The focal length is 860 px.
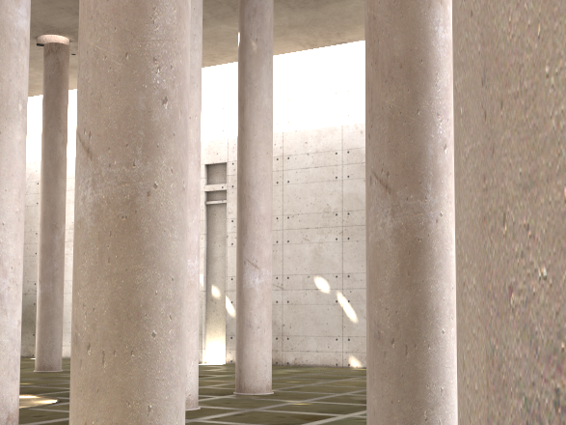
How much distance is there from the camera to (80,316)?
578 cm

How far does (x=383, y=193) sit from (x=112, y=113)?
2.63 metres

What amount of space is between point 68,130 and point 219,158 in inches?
304

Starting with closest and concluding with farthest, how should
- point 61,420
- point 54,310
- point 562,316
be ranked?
point 562,316
point 61,420
point 54,310

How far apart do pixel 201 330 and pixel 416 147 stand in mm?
24823

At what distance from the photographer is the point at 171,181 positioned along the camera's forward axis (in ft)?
19.5

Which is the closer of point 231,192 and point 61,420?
point 61,420

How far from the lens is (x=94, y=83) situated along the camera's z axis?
592cm

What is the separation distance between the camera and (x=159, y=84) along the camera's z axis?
5.94 m

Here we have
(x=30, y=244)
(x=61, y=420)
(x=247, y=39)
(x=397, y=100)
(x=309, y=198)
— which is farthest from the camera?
(x=30, y=244)

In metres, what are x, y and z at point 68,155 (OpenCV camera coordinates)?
(-8.84, -2.36, 35.56)

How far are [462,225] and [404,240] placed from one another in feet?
19.5

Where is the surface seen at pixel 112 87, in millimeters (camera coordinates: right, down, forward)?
(-1160, -847, 5866)

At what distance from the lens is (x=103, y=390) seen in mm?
5617

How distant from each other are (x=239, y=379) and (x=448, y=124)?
39.3 ft

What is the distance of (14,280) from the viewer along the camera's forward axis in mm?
12378

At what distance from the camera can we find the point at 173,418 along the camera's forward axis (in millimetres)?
5774

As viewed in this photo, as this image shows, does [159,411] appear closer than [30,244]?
Yes

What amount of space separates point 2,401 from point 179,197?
7410 millimetres

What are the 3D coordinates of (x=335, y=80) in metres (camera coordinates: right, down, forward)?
(1.80, -4.54, 29.73)

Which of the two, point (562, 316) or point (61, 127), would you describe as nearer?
point (562, 316)

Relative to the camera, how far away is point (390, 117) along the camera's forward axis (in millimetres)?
7475

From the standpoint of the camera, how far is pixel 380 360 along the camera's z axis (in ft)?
23.9
